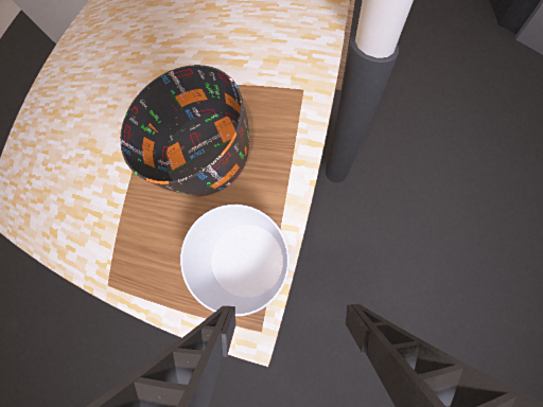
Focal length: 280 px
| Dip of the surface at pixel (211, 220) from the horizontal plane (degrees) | 86 |
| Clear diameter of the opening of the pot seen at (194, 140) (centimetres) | 16.3 |
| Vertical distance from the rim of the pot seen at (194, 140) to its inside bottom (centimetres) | 10.8 |
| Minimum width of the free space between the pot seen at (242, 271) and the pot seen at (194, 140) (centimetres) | 3.5 |
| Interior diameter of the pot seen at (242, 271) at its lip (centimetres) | 12.2 |
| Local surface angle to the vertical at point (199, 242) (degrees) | 7 |
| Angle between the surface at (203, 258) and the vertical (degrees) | 13 |
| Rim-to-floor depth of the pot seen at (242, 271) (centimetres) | 7.6 |
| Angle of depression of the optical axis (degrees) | 76 |
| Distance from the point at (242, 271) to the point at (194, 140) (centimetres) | 21.8 |
